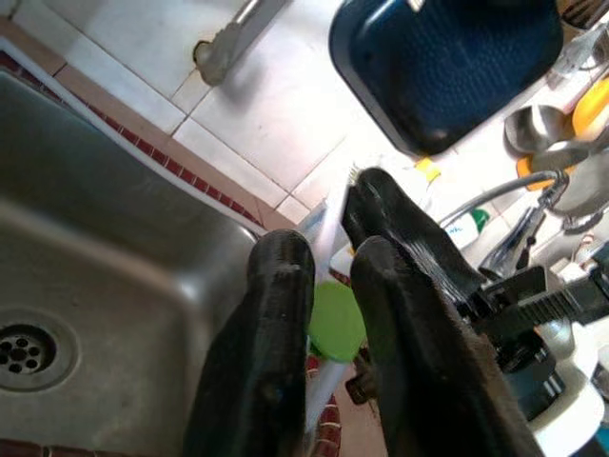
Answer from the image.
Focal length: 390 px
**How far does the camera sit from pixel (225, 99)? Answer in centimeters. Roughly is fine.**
47

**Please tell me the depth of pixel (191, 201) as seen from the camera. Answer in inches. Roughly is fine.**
17

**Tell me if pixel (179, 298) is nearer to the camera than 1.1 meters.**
Yes.

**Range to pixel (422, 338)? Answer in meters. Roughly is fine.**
0.06

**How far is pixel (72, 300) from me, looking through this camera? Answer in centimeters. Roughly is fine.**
39

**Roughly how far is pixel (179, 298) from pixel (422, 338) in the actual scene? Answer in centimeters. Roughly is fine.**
47

